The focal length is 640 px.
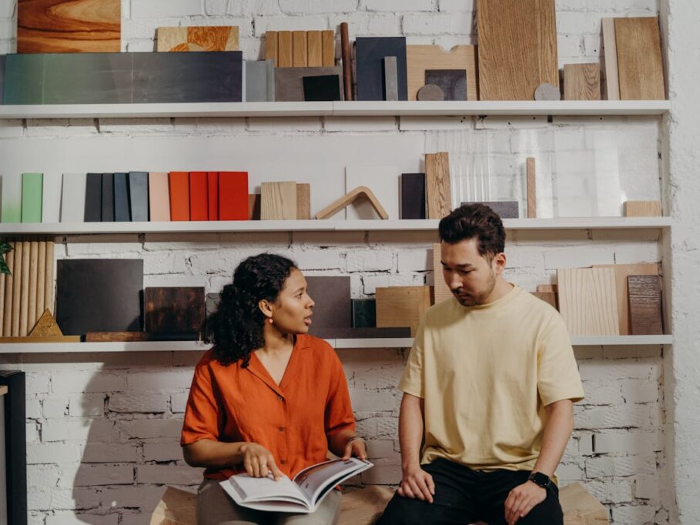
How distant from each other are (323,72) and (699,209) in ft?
4.89

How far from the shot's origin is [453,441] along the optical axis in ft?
6.16

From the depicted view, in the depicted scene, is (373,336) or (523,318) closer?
(523,318)

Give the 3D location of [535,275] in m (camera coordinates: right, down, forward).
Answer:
(0.71, 0.05, 2.45)

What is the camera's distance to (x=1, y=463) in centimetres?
226

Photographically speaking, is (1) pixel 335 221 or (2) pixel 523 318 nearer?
(2) pixel 523 318

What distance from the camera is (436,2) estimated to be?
2.48m

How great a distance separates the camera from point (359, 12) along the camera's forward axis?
8.13 ft

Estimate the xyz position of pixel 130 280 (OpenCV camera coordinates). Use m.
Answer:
(-0.83, 0.07, 2.43)

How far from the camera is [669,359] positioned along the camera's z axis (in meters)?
2.39

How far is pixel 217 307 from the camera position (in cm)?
207

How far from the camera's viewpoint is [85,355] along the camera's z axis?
97.5 inches

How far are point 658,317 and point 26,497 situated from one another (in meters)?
2.44

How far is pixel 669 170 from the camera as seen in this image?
2.38 metres

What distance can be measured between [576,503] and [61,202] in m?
2.08

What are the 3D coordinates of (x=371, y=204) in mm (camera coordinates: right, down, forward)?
(82, -221, 2431)

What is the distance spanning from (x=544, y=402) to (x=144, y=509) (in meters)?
1.58

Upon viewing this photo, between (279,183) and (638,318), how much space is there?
56.0 inches

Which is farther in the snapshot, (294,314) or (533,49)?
(533,49)

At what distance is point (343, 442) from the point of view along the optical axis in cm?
194

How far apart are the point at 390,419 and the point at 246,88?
4.49 ft
